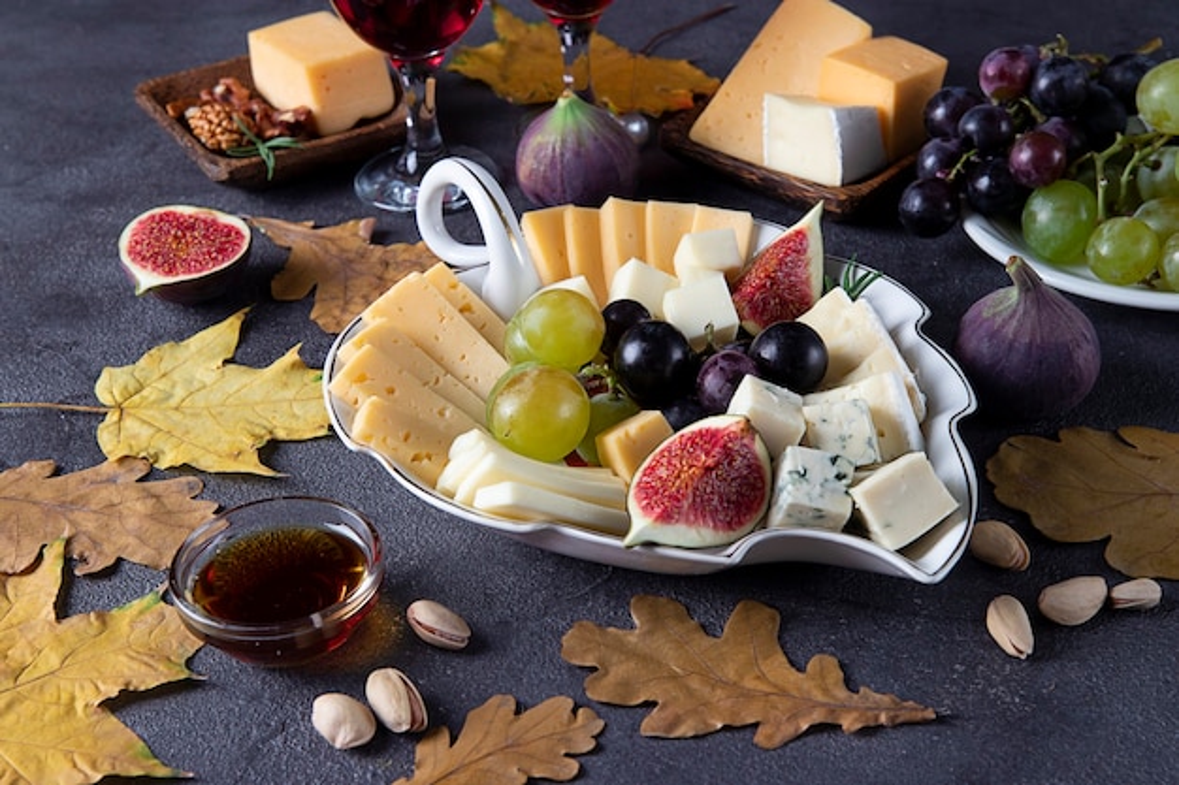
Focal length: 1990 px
Query: width of the halved fig near <701, 486>?
Result: Roughly 4 cm.
Query: Would you say the glass bowl of honey near <277, 578> is wider than 19 cm? Write 1 for yes and 0 for no.
Result: 0
Query: Camera distance of the block of cheese near <321, 70>?
Result: Roughly 103 cm.
Query: For the white cheese block near <822, 140> and the white ceramic serving platter near <771, 541>, which is farther from the camera?
Result: The white cheese block.
